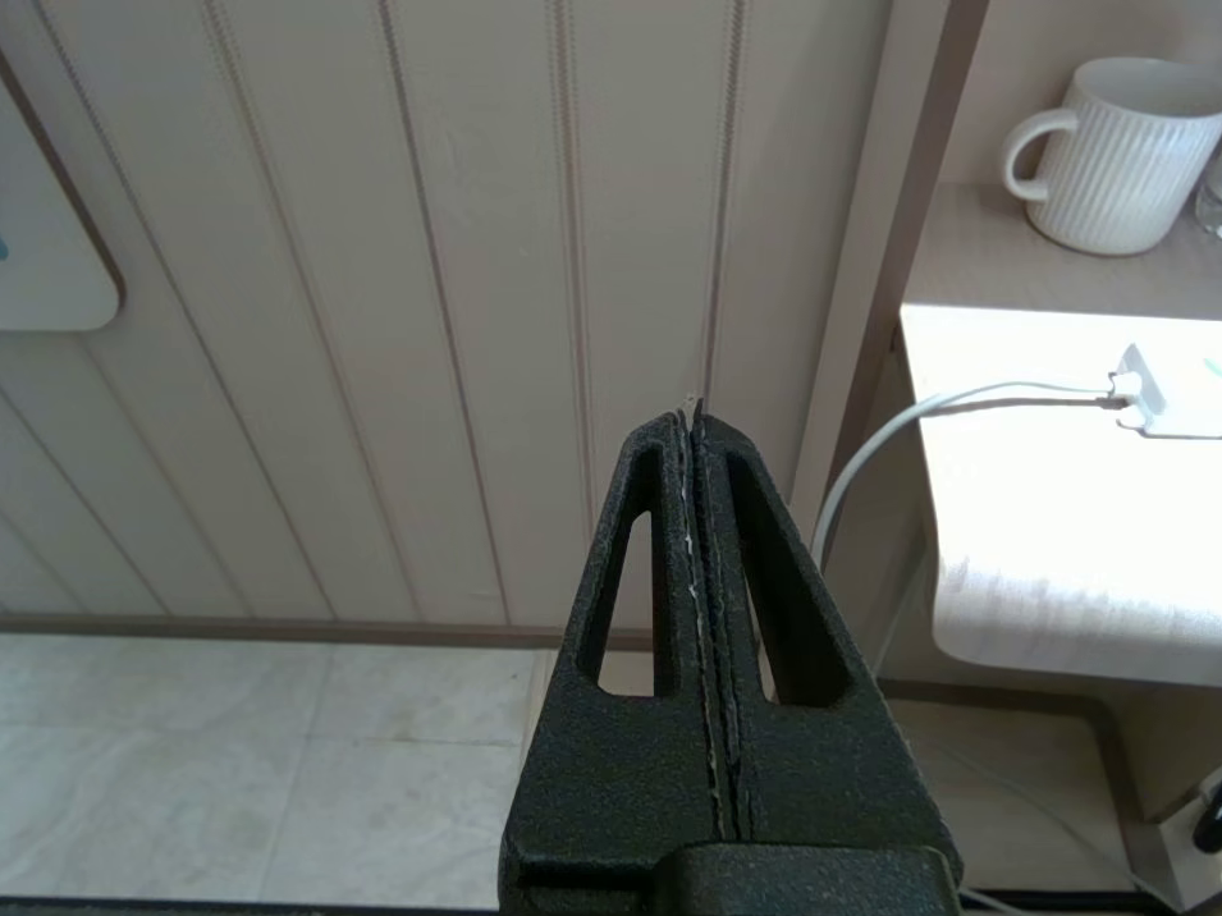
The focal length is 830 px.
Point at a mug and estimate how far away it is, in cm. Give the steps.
Position in the image: (1138, 123)
Edges: (1058, 242), (1153, 59)
Apparent size = sqrt((1153 - 1058)^2 + (242 - 59)^2) = 206 px
True size ≈ 12.0 cm
Distance from the camera = focal length * true size / apparent size = 830 * 12.0 / 206 = 48.3 cm
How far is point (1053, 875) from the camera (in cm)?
93.2
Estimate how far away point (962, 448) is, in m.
0.416
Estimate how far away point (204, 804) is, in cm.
99.3
